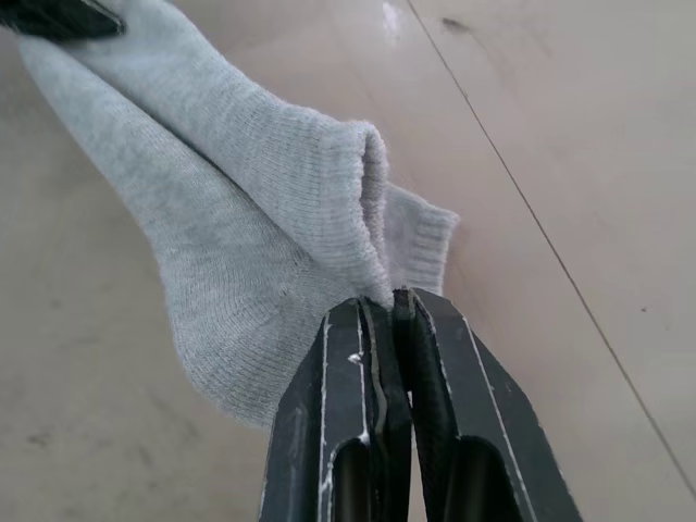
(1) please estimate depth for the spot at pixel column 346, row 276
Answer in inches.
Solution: 3.8
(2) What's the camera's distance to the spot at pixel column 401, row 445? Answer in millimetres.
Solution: 61
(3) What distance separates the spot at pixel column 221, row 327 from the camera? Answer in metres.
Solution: 0.115
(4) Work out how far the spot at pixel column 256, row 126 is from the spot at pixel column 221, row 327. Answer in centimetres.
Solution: 5.7
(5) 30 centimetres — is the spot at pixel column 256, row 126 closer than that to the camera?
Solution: Yes
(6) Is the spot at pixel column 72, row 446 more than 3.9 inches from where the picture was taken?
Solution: Yes
